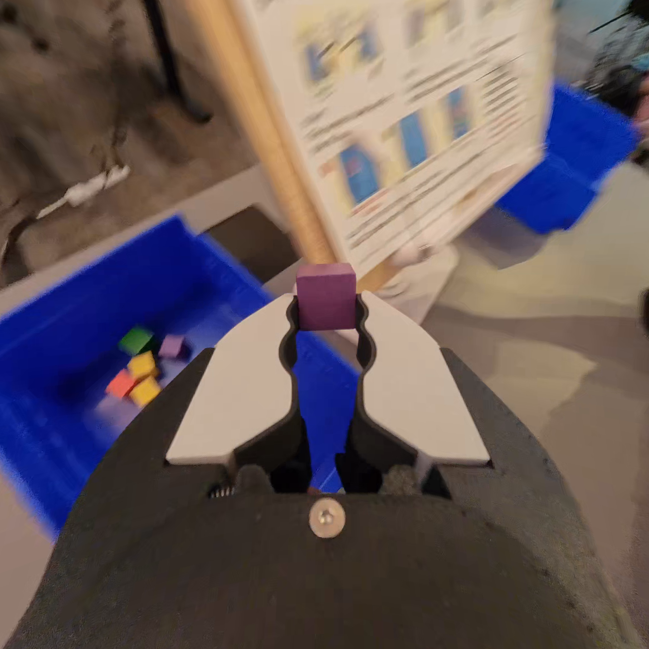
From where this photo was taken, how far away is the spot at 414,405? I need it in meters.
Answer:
Somewhere near 0.074m.
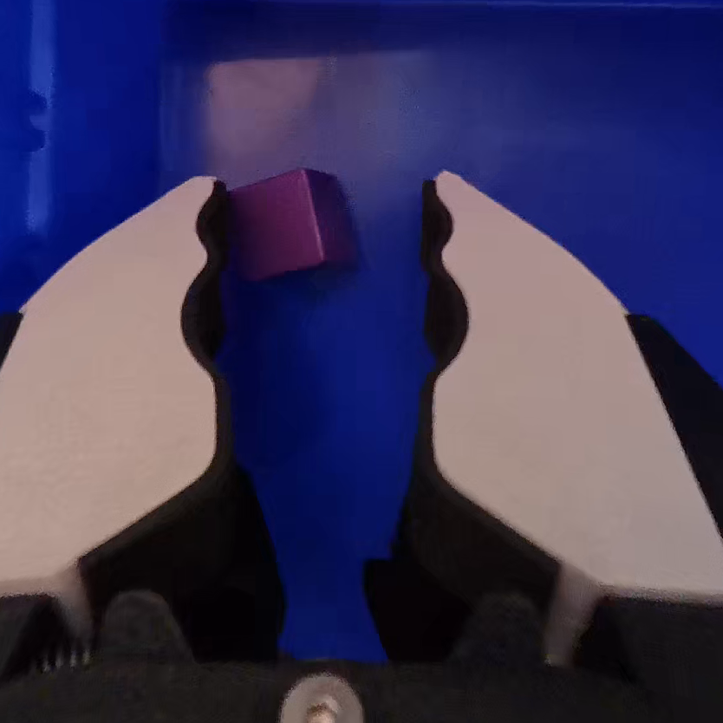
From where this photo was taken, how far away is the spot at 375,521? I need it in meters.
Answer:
Somewhere near 0.174m.
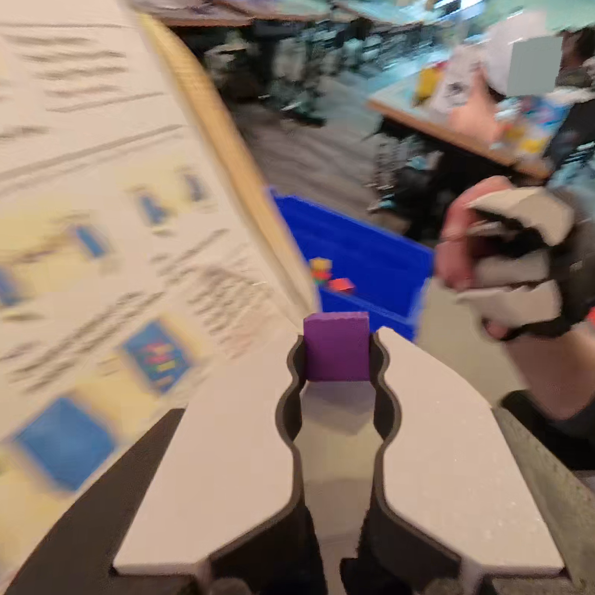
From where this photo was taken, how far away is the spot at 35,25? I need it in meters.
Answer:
Somewhere near 0.222m.
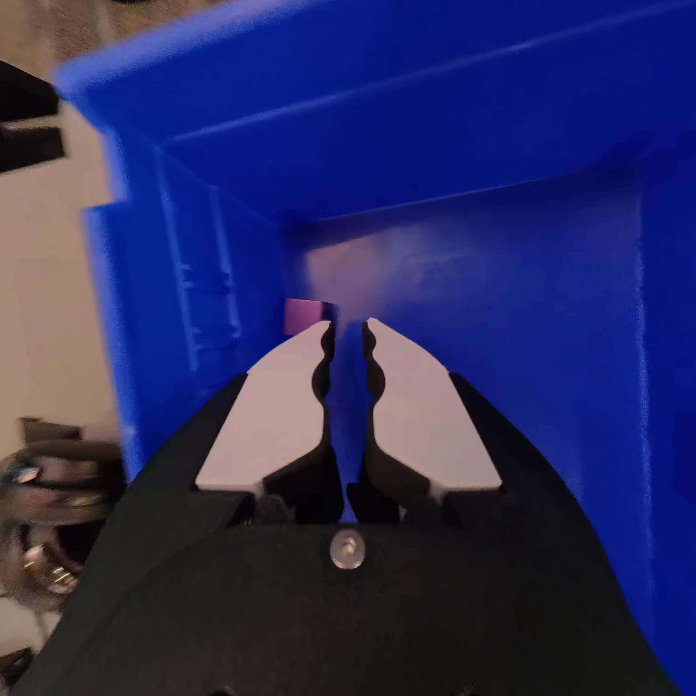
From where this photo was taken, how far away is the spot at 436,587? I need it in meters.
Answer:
Somewhere near 0.045m.
